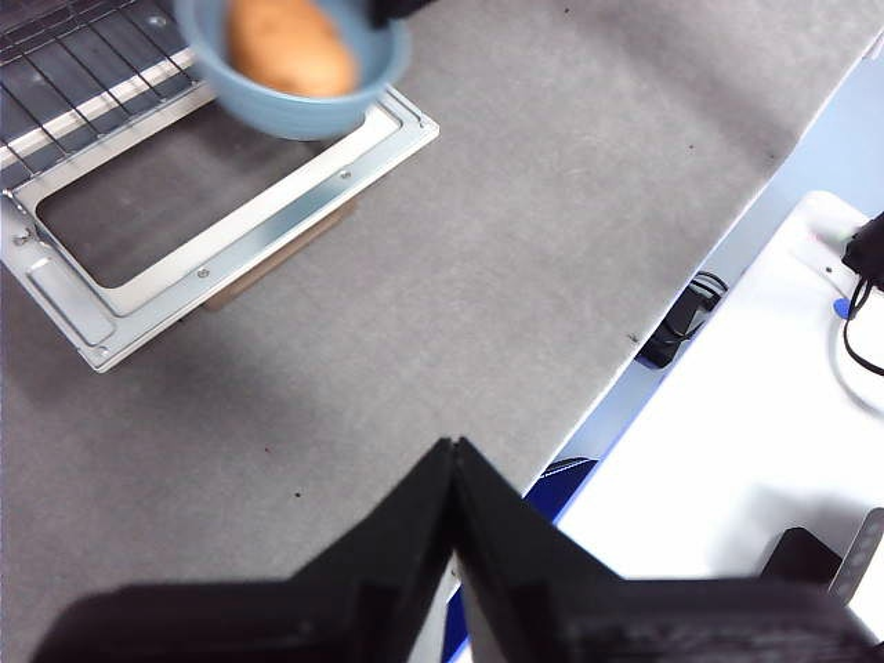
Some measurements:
1. How big a vertical shift, in the end effector's frame, aims the gripper at the potato?
3.8 inches up relative to the gripper axis.
2. Along the gripper's pointing direction, how far is the fingertip plane from the potato?
Roughly 10.8 inches ahead of the tips.
3. Sideways move to line up with the potato, please.
Around 3.5 inches left.
